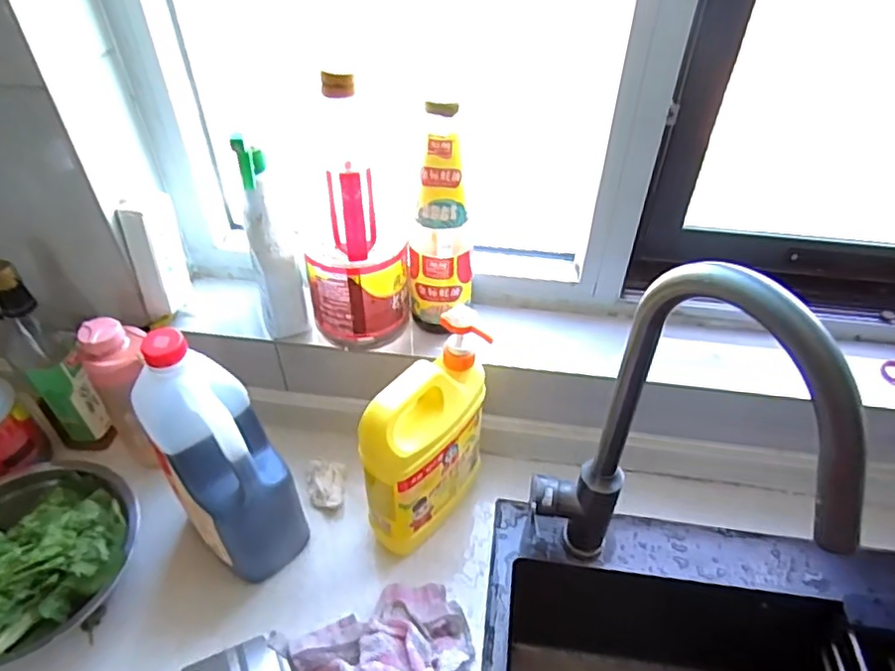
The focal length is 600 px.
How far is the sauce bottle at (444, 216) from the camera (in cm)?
64.1
